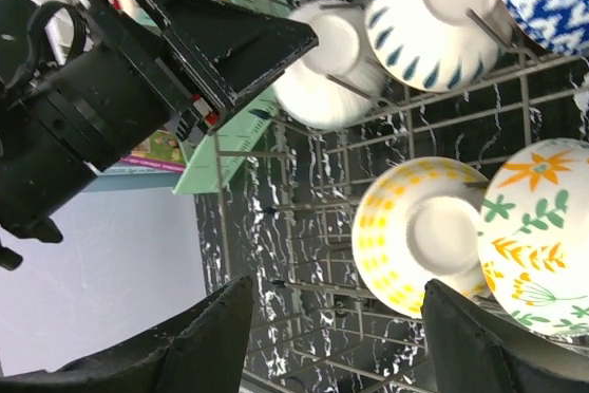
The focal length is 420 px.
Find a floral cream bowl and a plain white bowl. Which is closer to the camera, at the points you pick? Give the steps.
Floral cream bowl: pixel (574, 228), depth ≈ 19.9 cm
Plain white bowl: pixel (317, 101), depth ≈ 37.5 cm
Compare the depths: 19.9 < 37.5
Closer to the camera: floral cream bowl
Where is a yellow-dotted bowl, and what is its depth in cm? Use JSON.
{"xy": [415, 237], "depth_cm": 26.6}
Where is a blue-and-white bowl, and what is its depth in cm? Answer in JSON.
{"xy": [570, 15], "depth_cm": 22.3}
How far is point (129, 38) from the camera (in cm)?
22.2
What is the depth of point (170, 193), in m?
0.824
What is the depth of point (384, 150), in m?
0.462
